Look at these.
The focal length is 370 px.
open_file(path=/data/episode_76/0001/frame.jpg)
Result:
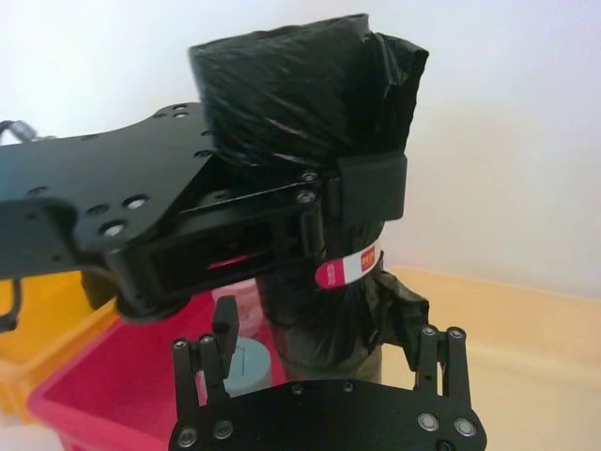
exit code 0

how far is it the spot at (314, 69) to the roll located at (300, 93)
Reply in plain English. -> The distance of the spot at (314, 69) from the roll located at (300, 93) is about 0.7 cm.
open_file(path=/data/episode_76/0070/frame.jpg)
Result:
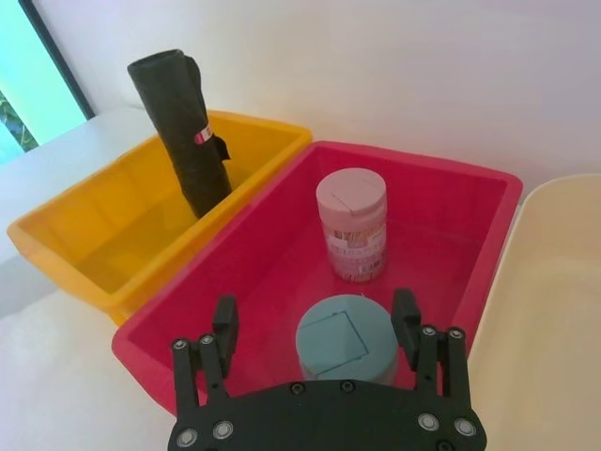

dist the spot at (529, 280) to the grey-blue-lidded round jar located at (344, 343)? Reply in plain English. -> The spot at (529, 280) and the grey-blue-lidded round jar located at (344, 343) are 18.5 cm apart.
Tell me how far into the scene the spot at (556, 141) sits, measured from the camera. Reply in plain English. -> Measured from the camera, the spot at (556, 141) is 29.7 cm away.
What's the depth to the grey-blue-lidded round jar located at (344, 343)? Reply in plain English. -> The grey-blue-lidded round jar located at (344, 343) appears at a camera distance of 16.9 cm.
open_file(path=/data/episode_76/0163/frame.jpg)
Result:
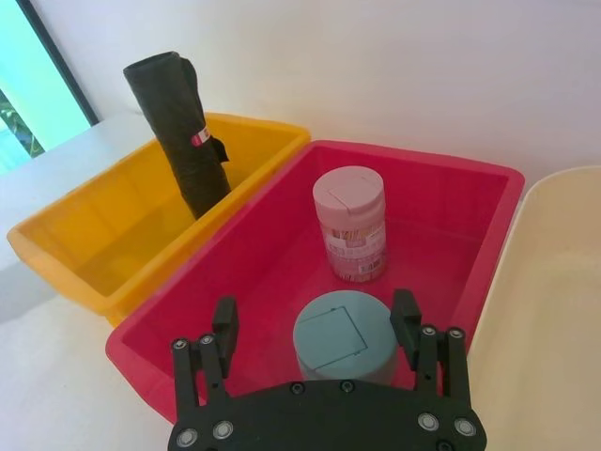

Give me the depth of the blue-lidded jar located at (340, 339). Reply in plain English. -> Relative to the camera, the blue-lidded jar located at (340, 339) sits at a depth of 16.6 cm.
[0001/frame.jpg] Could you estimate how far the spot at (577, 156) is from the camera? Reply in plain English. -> By my estimate, the spot at (577, 156) is 33.8 cm from the camera.
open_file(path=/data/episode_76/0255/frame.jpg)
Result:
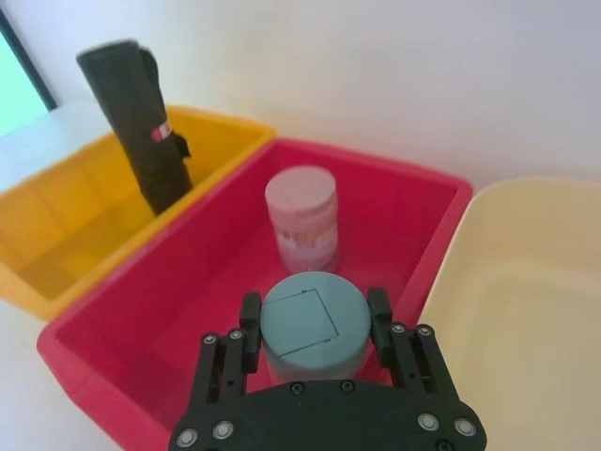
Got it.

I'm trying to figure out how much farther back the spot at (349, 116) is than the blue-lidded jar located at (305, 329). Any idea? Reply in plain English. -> Behind the blue-lidded jar located at (305, 329), at a greater camera distance, sits the spot at (349, 116), by 21.3 cm.
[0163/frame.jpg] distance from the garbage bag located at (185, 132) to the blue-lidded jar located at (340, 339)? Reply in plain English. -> Taking depth into account, the garbage bag located at (185, 132) and the blue-lidded jar located at (340, 339) are 23.9 cm apart.
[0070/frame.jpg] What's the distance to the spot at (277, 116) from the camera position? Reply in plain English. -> By my estimate, the spot at (277, 116) is 46.5 cm from the camera.
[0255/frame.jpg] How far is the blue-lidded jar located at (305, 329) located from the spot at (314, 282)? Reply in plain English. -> distance from the blue-lidded jar located at (305, 329) to the spot at (314, 282) is roughly 2.4 cm
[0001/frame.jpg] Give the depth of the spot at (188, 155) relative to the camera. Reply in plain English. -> Relative to the camera, the spot at (188, 155) sits at a depth of 12.0 cm.
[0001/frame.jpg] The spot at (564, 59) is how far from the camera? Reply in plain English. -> By my estimate, the spot at (564, 59) is 30.7 cm from the camera.
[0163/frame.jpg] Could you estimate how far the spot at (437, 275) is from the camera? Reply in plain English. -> From the lens, the spot at (437, 275) is about 28.4 cm away.
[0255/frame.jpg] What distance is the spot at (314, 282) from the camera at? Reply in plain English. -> The spot at (314, 282) is at a depth of 17.2 cm.
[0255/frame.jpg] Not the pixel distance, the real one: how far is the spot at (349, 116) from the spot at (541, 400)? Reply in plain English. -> Measured point to point, the spot at (349, 116) and the spot at (541, 400) are 28.0 cm apart.
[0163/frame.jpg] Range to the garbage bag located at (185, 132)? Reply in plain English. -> The distance from the camera to the garbage bag located at (185, 132) is 32.4 cm.
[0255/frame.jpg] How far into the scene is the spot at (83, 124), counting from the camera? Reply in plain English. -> In camera coordinates, the spot at (83, 124) has a depth of 59.1 cm.
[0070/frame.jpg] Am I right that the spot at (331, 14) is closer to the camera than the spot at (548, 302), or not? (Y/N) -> N.
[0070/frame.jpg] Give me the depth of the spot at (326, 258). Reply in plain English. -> The range from the camera to the spot at (326, 258) is 32.3 cm.
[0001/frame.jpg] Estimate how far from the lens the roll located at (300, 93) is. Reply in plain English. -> From the lens, the roll located at (300, 93) is about 10.2 cm away.
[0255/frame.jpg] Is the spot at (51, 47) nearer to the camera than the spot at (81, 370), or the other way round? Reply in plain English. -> Between the spot at (81, 370) and the spot at (51, 47), the one more in the foreground is the spot at (81, 370).
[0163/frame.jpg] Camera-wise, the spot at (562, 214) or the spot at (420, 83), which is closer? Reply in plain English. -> Of the two, the spot at (562, 214) and the spot at (420, 83), the one nearest the camera is the spot at (562, 214).
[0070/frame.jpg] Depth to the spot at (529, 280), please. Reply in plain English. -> The camera is separated from the spot at (529, 280) by 27.5 cm.
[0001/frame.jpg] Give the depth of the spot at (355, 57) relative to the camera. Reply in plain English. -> The depth of the spot at (355, 57) is 10.3 cm.
